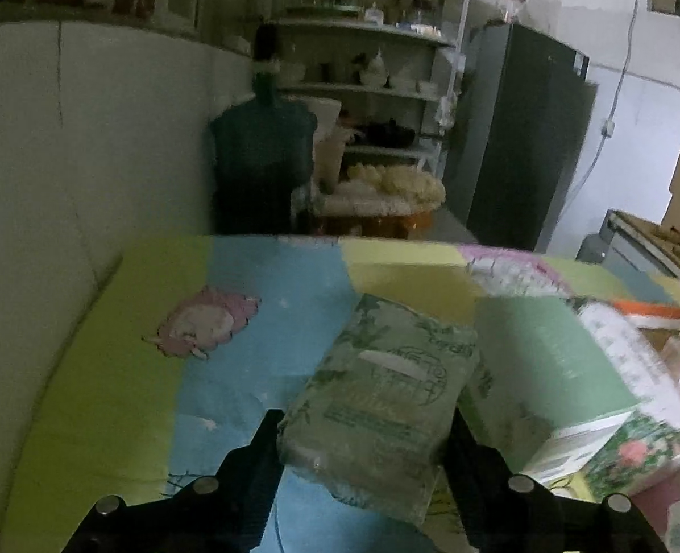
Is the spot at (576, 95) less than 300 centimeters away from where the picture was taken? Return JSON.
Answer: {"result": true}
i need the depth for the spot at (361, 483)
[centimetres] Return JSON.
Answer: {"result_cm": 8.4}
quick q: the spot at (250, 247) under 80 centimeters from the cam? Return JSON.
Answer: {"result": true}
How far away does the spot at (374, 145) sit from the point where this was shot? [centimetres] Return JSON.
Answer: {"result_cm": 184.0}
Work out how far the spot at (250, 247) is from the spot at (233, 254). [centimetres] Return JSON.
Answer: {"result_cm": 1.9}
